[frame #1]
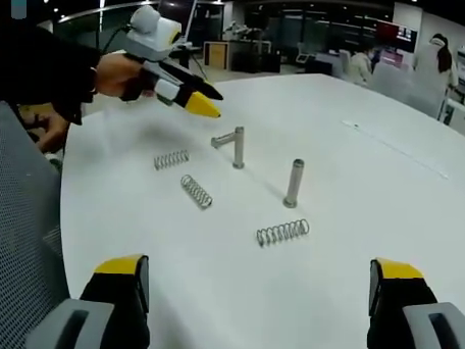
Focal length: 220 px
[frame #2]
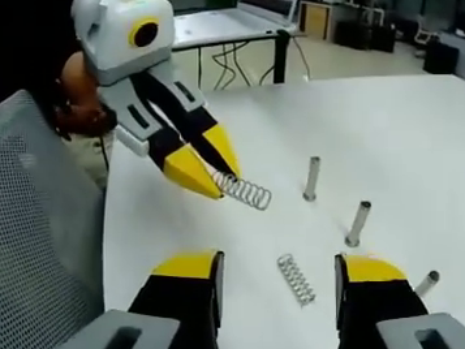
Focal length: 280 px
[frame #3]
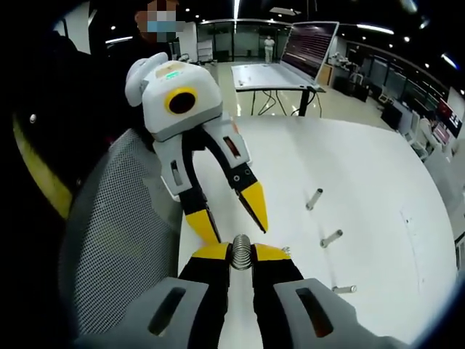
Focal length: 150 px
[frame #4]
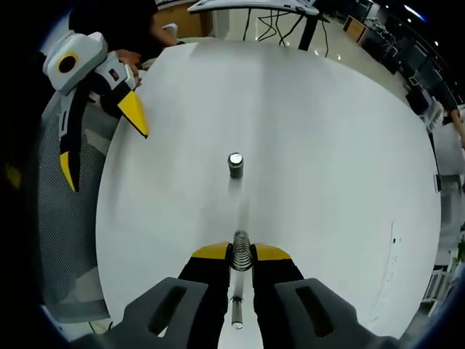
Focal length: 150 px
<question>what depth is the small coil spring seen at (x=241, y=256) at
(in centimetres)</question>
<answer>About 9.9 centimetres</answer>
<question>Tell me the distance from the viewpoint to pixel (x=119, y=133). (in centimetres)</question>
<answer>About 22.0 centimetres</answer>
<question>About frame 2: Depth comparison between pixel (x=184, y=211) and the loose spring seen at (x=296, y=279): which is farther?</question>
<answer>Pixel (x=184, y=211)</answer>
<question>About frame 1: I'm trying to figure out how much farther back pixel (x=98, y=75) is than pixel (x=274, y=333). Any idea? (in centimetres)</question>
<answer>About 11.7 centimetres</answer>
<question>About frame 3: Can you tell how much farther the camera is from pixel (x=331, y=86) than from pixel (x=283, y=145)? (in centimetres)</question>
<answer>About 291.0 centimetres</answer>
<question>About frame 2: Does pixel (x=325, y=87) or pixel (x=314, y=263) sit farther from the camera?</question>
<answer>Pixel (x=325, y=87)</answer>
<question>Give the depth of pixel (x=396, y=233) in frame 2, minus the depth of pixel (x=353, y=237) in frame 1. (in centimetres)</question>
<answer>7.2 centimetres</answer>
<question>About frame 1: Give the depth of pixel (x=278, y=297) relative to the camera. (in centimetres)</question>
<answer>About 15.5 centimetres</answer>
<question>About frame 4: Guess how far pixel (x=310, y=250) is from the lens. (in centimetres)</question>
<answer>About 17.6 centimetres</answer>
